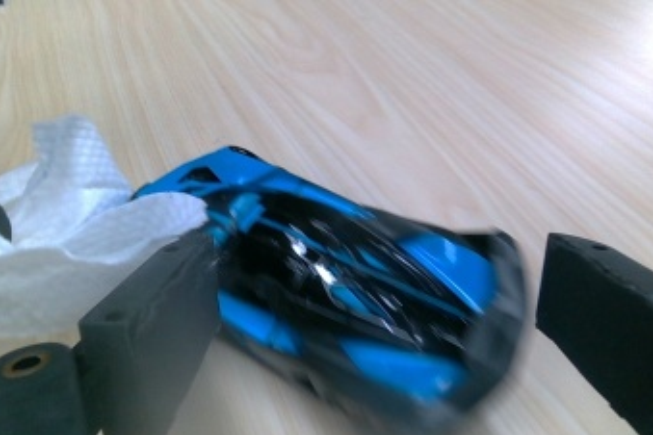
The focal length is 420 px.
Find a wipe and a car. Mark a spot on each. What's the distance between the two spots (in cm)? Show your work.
Wipe: pixel (16, 289), depth ≈ 9.6 cm
Car: pixel (372, 299), depth ≈ 12.6 cm
Offset across the image ≈ 8.5 cm
Depth offset = 12.6 − 9.6 = 3.0 cm
Total distance = √(offset across the image² + depth offset²) = √(8.5² + 3.0²) = 9.0 cm
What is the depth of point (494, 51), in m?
0.256
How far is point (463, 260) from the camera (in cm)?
13.4
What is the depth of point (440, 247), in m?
0.138
